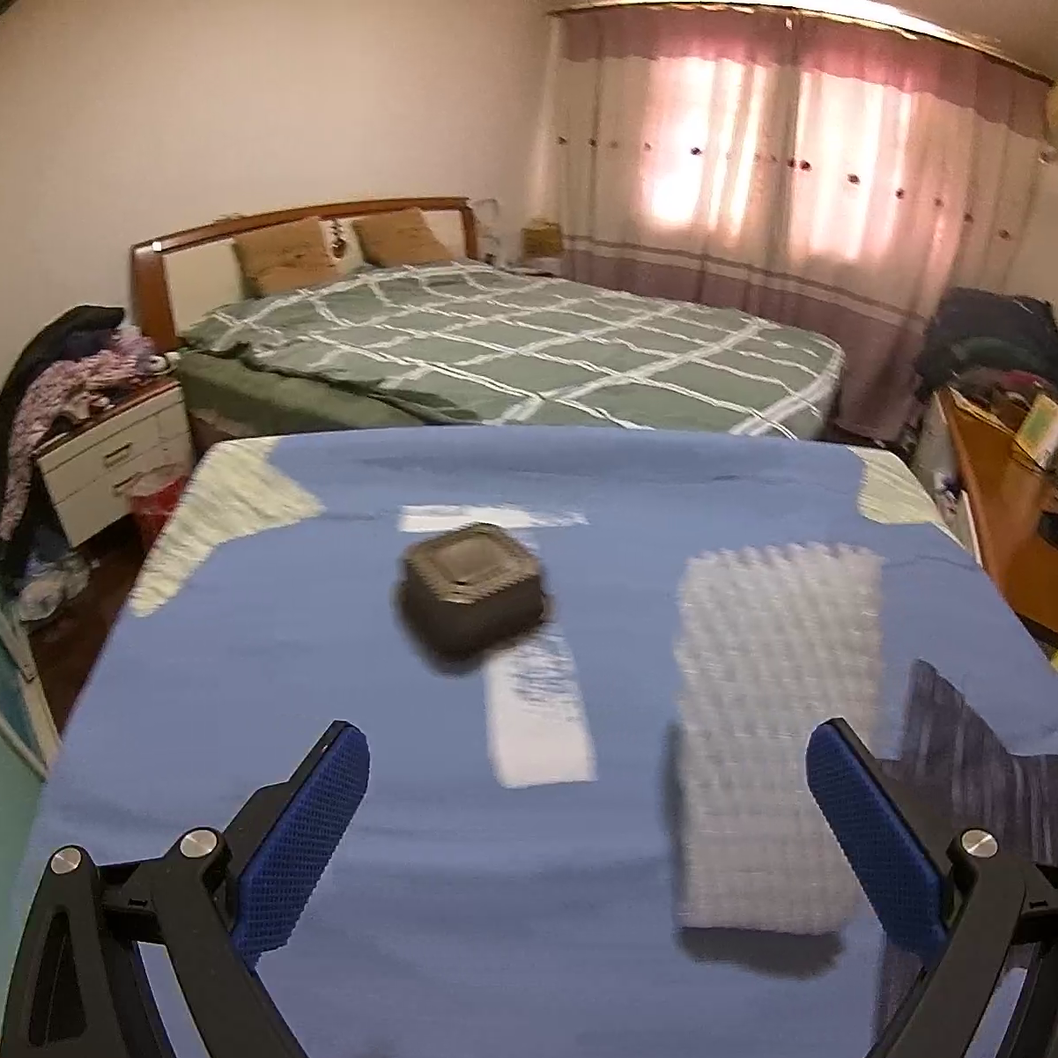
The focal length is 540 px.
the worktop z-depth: 17 cm
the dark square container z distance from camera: 25 cm
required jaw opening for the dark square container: 8 cm
